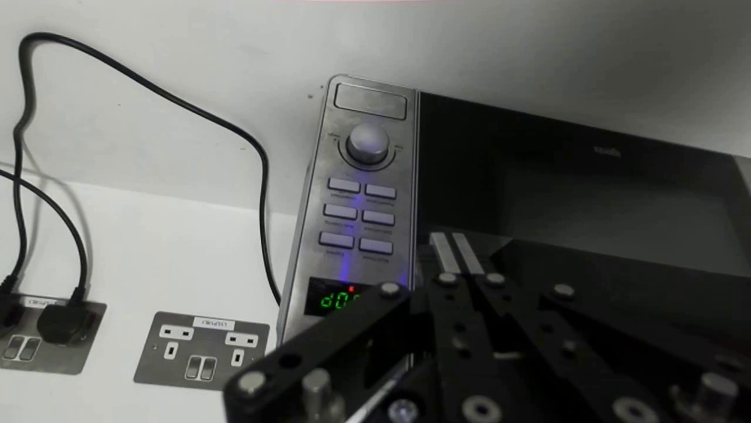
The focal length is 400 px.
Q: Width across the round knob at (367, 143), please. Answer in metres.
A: 0.032 metres
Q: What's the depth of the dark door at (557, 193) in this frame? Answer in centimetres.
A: 32.7 centimetres
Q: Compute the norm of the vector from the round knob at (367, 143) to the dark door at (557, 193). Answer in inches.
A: 6.4 inches
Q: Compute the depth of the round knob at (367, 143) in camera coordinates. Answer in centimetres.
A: 29.6 centimetres
